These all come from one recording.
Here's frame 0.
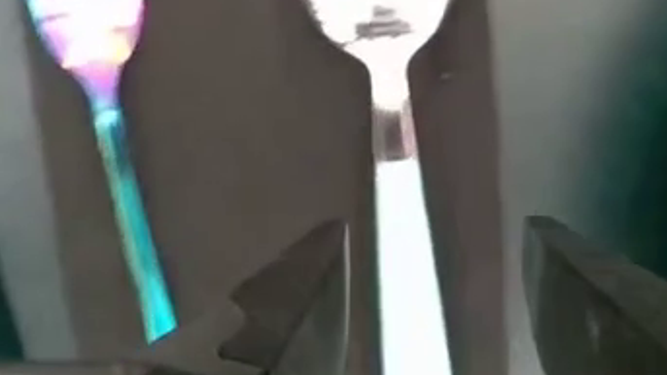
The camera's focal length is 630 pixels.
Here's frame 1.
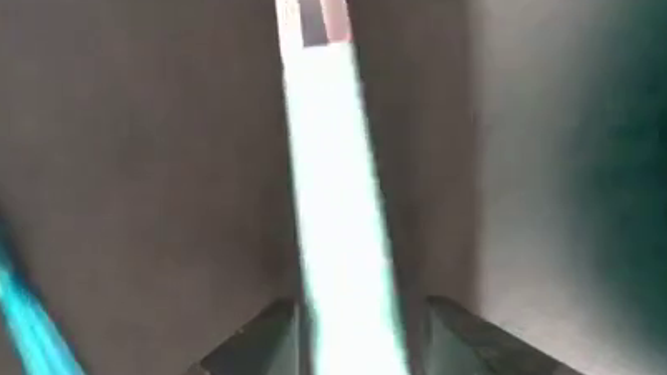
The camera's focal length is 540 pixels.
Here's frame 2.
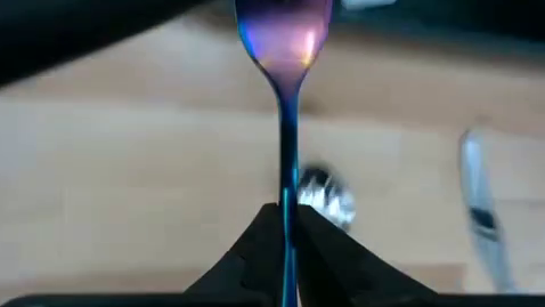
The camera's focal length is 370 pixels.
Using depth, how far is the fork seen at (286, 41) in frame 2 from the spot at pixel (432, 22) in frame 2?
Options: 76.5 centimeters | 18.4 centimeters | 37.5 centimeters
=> 18.4 centimeters
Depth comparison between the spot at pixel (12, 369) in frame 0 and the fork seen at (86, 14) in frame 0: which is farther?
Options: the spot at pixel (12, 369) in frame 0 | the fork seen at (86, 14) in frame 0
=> the fork seen at (86, 14) in frame 0
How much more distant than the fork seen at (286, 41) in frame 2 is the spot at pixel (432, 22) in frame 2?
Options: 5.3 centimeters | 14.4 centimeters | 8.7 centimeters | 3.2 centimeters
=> 14.4 centimeters
